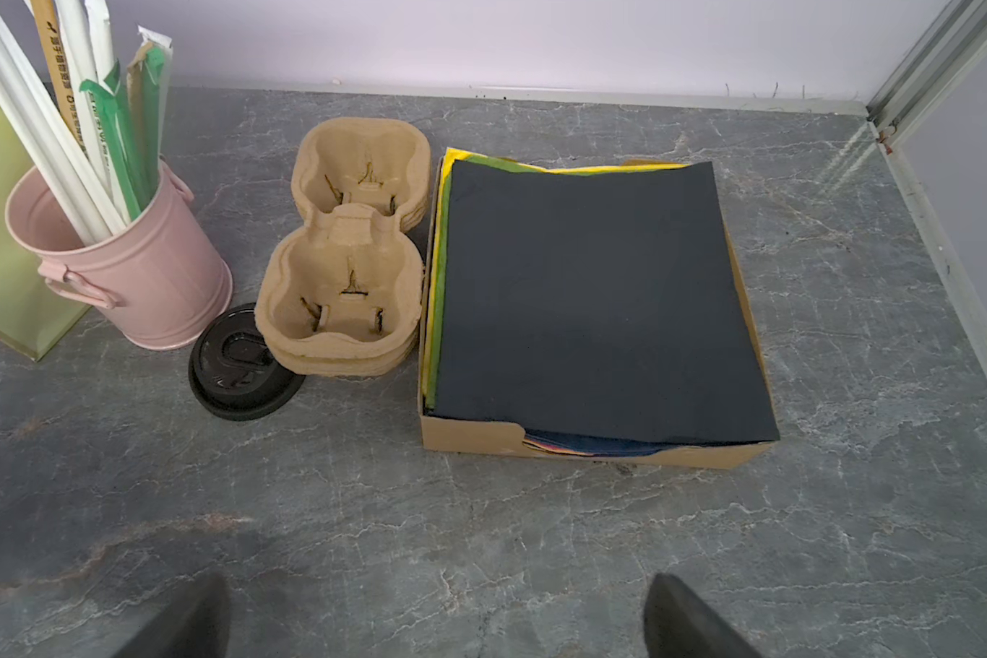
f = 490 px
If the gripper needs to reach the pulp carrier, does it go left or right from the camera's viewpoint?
left
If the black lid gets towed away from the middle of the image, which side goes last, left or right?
right
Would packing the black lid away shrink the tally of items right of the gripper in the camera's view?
no
